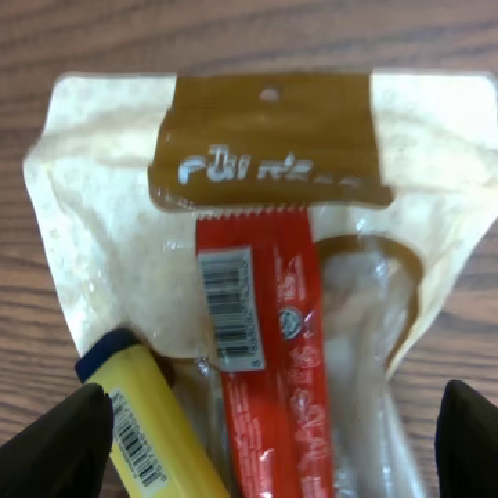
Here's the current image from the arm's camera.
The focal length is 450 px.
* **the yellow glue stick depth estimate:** 12 cm
